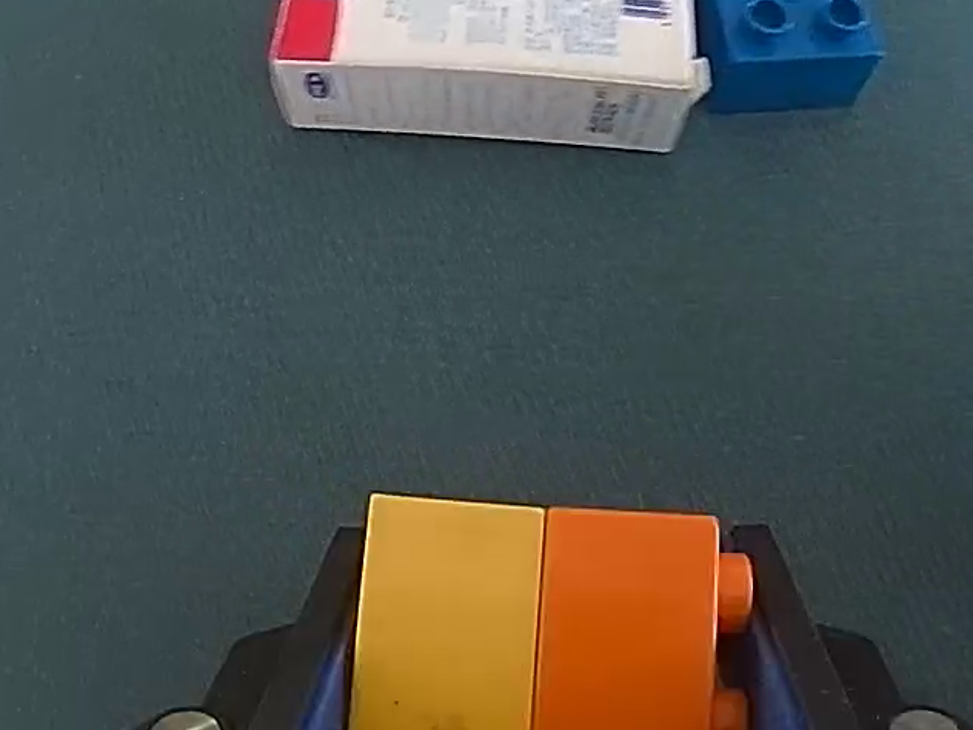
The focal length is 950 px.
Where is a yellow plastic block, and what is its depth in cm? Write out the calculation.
Position in the image: (451, 573)
Endpoints: (355, 638), (534, 651)
Apparent size = √((534 - 355)² + (651 - 638)²) = 179 px
Actual size ≈ 1.9 cm
Distance = focal length × actual size / apparent size = 950 × 1.9 / 179 = 10.1 cm
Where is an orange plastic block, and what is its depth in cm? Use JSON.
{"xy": [639, 593], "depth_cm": 9.8}
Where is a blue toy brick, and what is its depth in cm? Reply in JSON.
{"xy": [785, 31], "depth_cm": 16.9}
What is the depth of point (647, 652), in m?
0.095
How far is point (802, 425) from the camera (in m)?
0.164
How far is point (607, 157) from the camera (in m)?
0.181
